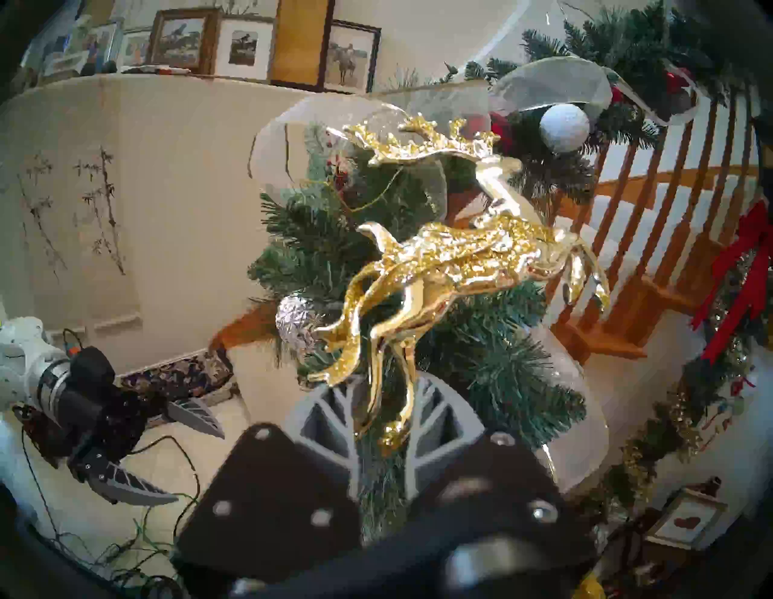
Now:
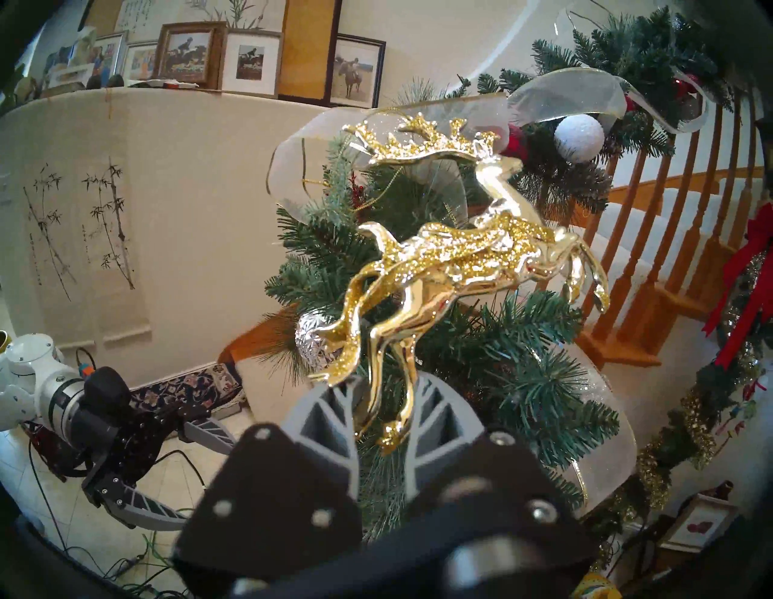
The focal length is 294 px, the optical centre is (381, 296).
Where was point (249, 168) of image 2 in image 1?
[240, 154]
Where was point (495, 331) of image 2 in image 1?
[465, 315]
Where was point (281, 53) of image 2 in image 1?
[274, 39]
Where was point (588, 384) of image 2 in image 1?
[556, 368]
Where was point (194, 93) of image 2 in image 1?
[186, 78]
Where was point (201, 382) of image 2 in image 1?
[192, 368]
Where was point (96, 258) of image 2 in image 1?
[87, 244]
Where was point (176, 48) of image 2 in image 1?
[170, 34]
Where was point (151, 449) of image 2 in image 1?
[134, 426]
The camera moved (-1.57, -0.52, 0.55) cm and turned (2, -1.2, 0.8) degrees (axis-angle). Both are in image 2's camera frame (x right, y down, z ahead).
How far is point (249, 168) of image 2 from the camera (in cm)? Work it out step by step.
Same point in image 1: (240, 154)
Lens distortion: too large to triangulate
Estimated depth ≈ 128.8 cm
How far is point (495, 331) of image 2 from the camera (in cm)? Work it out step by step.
Same point in image 1: (465, 315)
Lens distortion: small
Corrected for the turn = (465, 315) rotated by (-2, 1.2, -0.8) degrees = (472, 324)
Shift in x = 472 - 495 = -23 px
Pixels from centre = 472 - 381 = 91 px
Depth = (focal length * move right - pixels from centre * move ahead) / shift = (294 * (-1.57) - 91 * 0.55) / (-23) = (-461.58 - 50.05) / (-23) = -511.63 / (-23) = 22.2 cm
